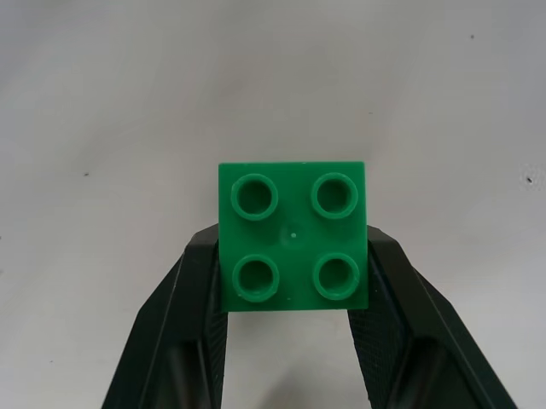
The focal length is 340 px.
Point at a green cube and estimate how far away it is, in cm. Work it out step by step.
Pixel: (293, 244)
Edges: (219, 237), (366, 234)
Apparent size = sqrt((366 - 219)**2 + (237 - 234)**2) = 147 px
Physical size ~ 3.2 cm
Distance from the camera = focal length * physical size / apparent size = 340 * 3.2 / 147 = 7.4 cm
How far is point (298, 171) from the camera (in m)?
0.075
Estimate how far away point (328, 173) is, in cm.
7.4
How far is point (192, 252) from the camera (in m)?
0.074
